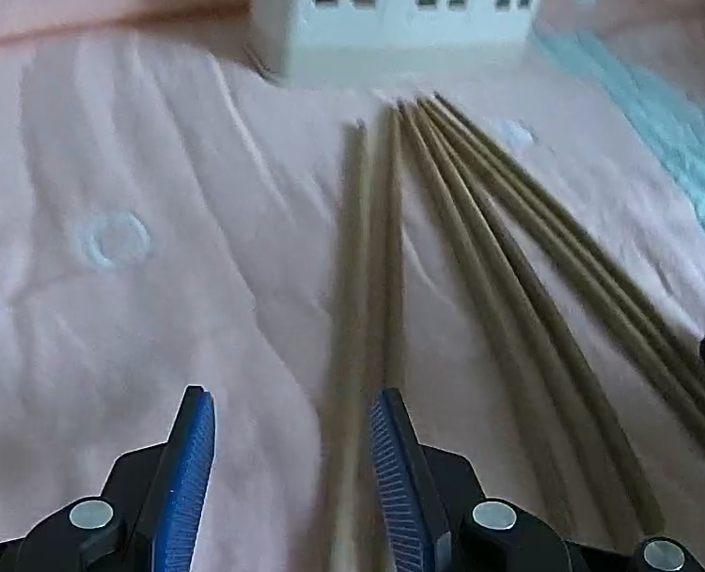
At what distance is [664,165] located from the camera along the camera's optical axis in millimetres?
331

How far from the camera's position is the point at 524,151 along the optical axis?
305mm

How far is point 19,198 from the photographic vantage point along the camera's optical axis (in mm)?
215

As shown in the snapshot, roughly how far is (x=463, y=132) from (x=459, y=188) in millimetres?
50

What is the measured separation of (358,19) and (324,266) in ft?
0.511

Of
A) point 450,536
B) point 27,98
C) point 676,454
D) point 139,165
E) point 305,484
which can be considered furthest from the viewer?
point 27,98

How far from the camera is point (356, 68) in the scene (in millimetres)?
315

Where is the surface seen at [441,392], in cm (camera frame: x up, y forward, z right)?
(-3.6, 19.3, 3.0)

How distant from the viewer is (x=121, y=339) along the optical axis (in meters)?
0.182

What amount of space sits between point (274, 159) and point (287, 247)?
5.6 cm

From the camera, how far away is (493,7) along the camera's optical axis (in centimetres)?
32.4

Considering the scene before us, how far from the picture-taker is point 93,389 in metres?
0.168

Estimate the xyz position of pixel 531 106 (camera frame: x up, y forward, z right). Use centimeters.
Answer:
(11.2, 34.5, 11.6)

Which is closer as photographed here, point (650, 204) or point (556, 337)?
point (556, 337)

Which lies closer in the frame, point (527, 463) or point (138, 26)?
point (527, 463)

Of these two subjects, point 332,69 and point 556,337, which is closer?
point 556,337

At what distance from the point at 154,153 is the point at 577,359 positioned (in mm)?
201

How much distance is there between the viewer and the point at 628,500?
0.176 m

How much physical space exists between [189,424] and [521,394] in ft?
0.441

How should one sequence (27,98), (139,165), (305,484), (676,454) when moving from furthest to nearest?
(27,98) > (139,165) > (676,454) > (305,484)

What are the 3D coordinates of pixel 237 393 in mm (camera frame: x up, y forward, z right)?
(-34, 179, -36)

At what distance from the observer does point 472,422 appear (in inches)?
7.38

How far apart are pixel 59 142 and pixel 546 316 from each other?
230 mm
